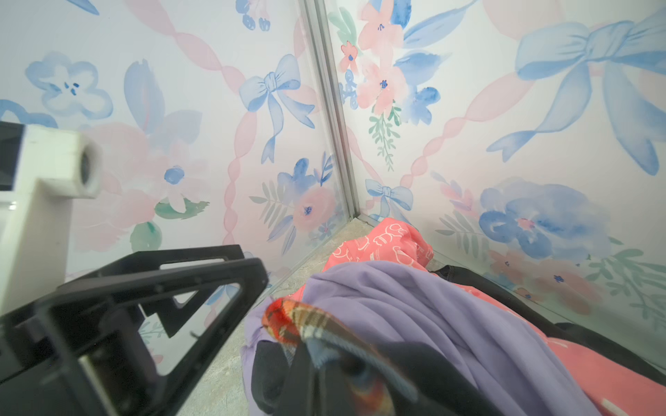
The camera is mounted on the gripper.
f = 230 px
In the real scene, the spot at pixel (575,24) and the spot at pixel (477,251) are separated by 34.9 centimeters, point to point.
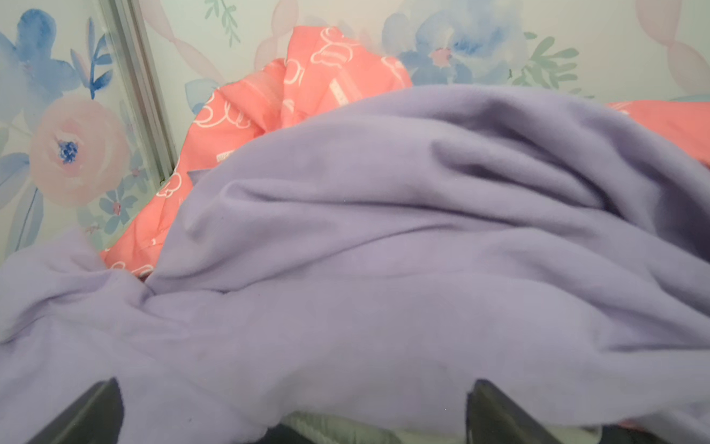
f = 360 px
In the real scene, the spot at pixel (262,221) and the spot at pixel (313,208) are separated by 2.5 centimeters, point to point.
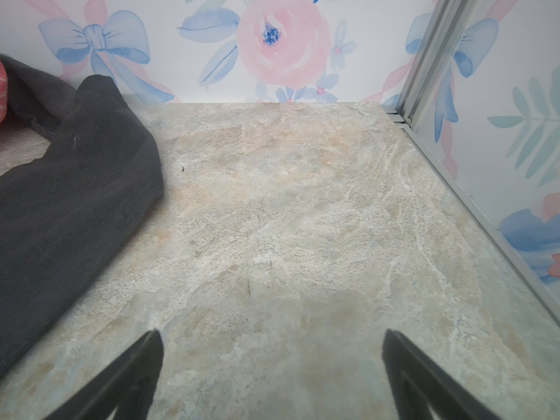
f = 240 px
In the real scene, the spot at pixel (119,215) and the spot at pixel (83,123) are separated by 13.6 centimeters, point to point.
